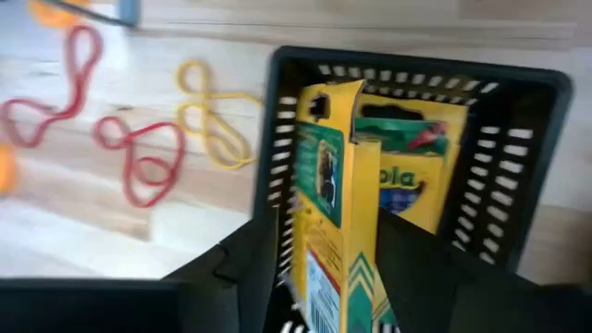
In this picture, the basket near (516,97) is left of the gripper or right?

Right.

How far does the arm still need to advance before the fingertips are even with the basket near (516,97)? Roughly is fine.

3 cm.

